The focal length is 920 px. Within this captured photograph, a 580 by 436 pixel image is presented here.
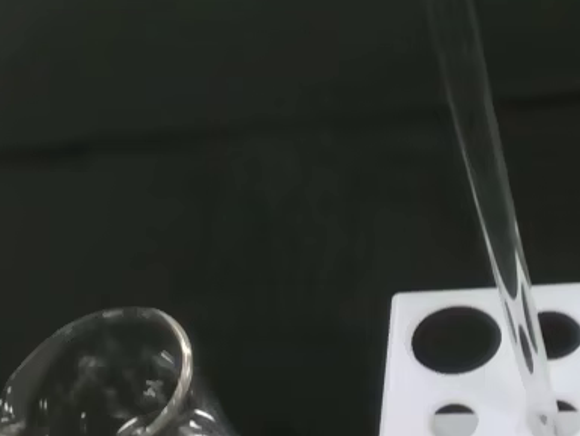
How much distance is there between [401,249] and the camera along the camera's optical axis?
460 millimetres

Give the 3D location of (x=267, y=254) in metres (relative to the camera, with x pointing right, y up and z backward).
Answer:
(-0.012, -0.019, -0.484)

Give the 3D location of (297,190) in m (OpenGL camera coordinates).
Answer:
(0.004, 0.015, -0.513)

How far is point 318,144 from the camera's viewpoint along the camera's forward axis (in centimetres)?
53.8

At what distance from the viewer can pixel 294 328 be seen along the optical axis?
443 mm

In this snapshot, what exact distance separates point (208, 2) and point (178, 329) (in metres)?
0.413

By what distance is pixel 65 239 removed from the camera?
53.7cm

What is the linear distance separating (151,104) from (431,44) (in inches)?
7.31

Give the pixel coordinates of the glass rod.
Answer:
(482, 178)

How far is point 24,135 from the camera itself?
627mm

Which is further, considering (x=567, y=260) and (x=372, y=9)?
(x=372, y=9)

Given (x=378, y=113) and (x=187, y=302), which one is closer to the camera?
(x=187, y=302)

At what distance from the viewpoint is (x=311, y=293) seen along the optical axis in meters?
0.456

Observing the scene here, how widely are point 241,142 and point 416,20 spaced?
146 mm

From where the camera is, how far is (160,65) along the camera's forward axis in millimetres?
644

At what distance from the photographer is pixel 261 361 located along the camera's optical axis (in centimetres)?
43.4

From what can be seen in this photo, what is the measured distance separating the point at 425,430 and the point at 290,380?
14.3cm

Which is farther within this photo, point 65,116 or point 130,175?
point 65,116
